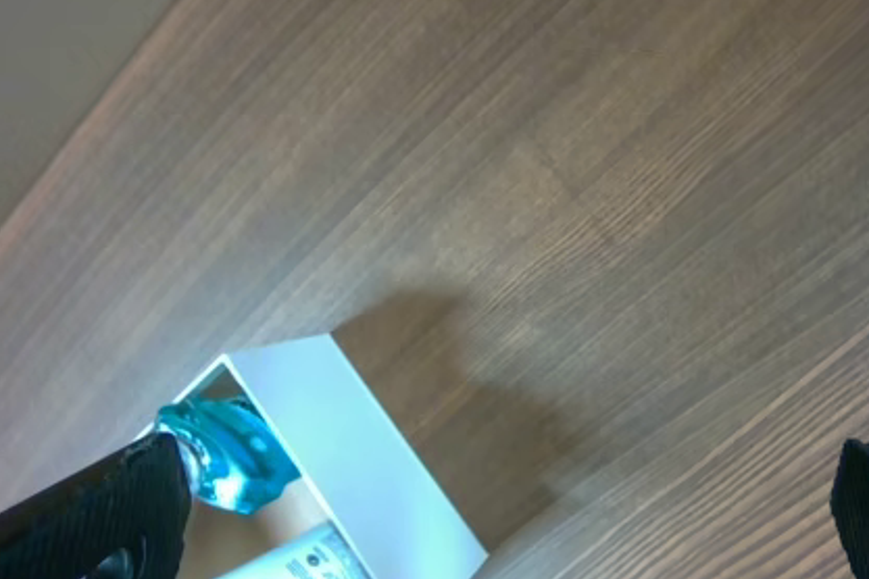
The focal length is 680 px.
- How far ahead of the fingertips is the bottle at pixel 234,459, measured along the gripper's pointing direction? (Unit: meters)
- about 0.189 m
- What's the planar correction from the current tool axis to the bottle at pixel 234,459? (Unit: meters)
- left: 0.151 m / down: 0.182 m
